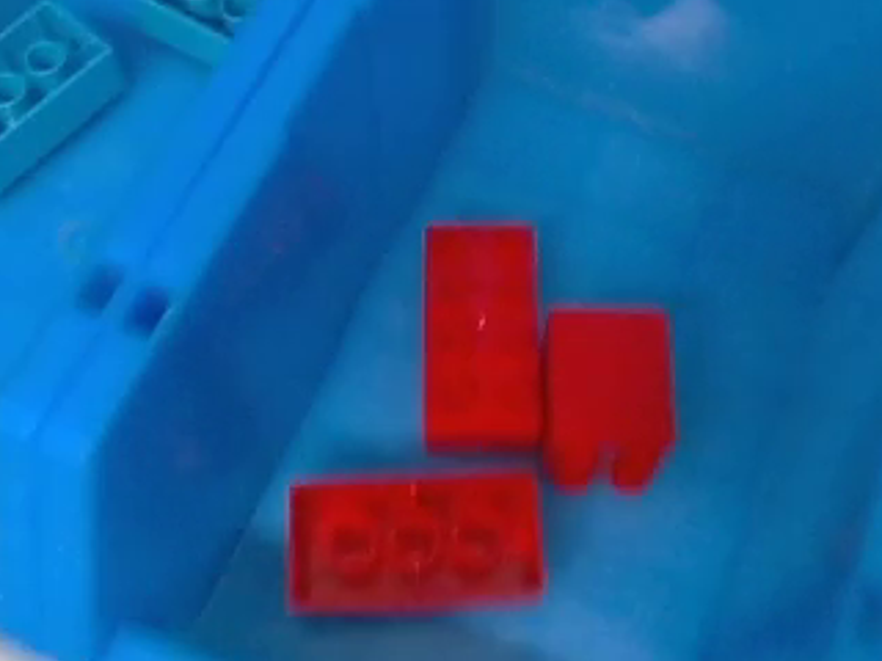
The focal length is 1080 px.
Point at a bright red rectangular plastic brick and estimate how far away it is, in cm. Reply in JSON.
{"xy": [607, 359], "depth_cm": 28.4}
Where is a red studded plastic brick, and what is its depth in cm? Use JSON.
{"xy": [406, 543], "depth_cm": 27.6}
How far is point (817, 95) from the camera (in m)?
0.31
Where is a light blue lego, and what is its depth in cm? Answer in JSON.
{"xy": [42, 75], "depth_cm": 33.3}
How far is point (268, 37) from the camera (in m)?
0.23
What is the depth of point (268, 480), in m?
0.30
